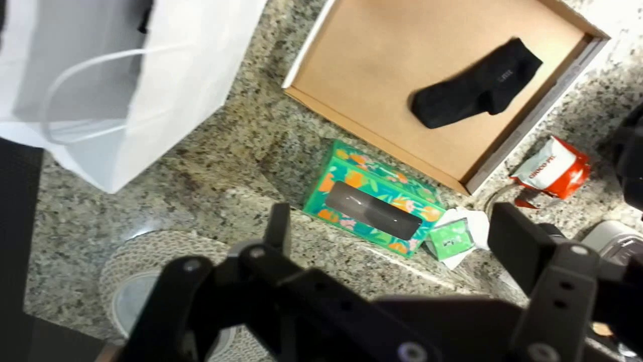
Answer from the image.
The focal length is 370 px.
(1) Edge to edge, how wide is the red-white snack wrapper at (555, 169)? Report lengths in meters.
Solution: The red-white snack wrapper at (555, 169) is approximately 0.09 m in width.
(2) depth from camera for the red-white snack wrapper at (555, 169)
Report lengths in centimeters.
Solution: The estimated depth of the red-white snack wrapper at (555, 169) from the camera is 65 cm.
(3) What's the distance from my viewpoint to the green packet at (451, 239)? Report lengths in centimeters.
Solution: The green packet at (451, 239) lies at roughly 73 cm from the camera.
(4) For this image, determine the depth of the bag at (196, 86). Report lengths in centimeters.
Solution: The camera sees the bag at (196, 86) at a depth of 47 cm.
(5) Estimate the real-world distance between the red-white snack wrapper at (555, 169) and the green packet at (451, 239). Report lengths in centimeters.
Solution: The vector from the red-white snack wrapper at (555, 169) to the green packet at (451, 239) has a length of 22 cm.
